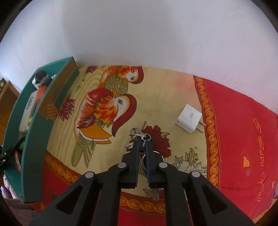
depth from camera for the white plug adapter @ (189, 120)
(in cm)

13.1

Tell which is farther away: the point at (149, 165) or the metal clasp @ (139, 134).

metal clasp @ (139, 134)

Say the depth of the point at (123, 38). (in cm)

15.9

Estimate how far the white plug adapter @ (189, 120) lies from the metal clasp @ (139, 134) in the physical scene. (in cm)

7.0

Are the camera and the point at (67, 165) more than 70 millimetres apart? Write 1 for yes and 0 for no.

1

